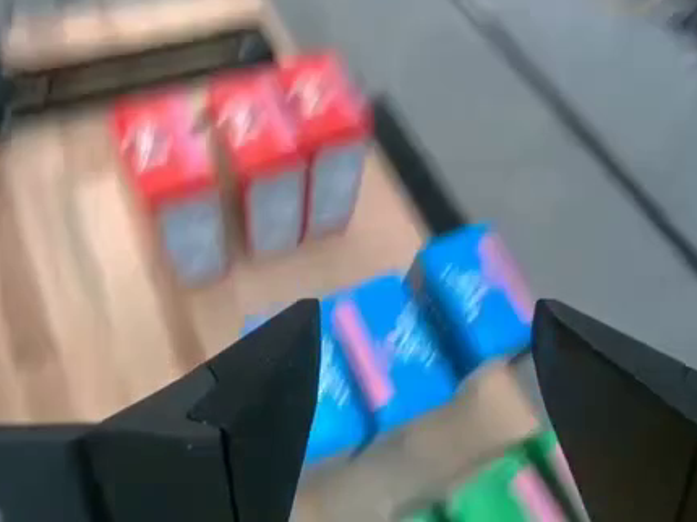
Prompt: aim check on the red box at (253, 125), tolerance 2 inches
Response: no

Prompt: how much further forward from the jaw tips to the blue box at (469, 287)
I need it in inches. No need to be exact.
Response: 7 inches

Prompt: Align with the blue box at (469, 287): left or right?
Response: right

Prompt: After going 20 inches forward, am I still short of the red box at (253, 125)?
Response: no

